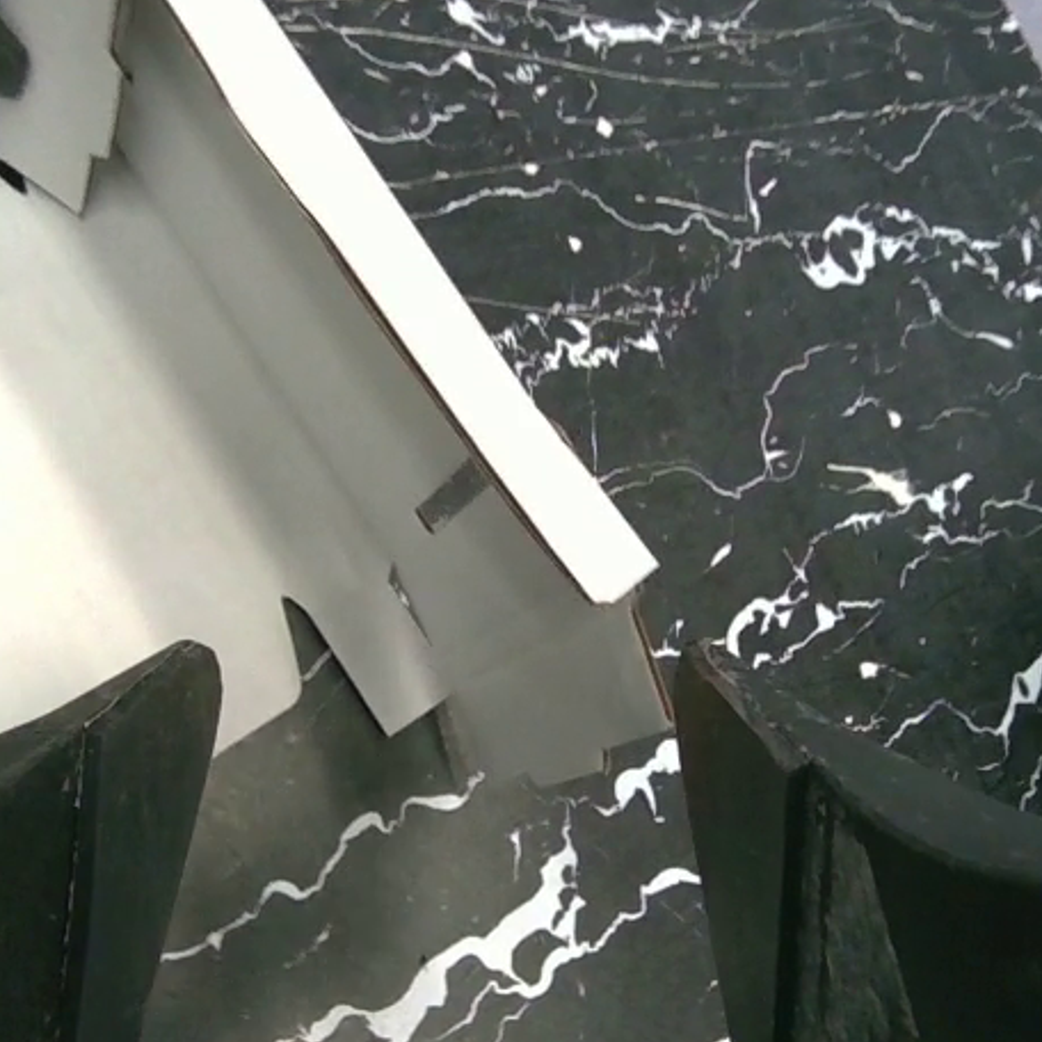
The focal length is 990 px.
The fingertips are 9 cm off the work surface.
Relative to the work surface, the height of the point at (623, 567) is 9 cm.
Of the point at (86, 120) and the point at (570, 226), the point at (86, 120) is higher.
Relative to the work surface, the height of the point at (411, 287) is 9 cm.
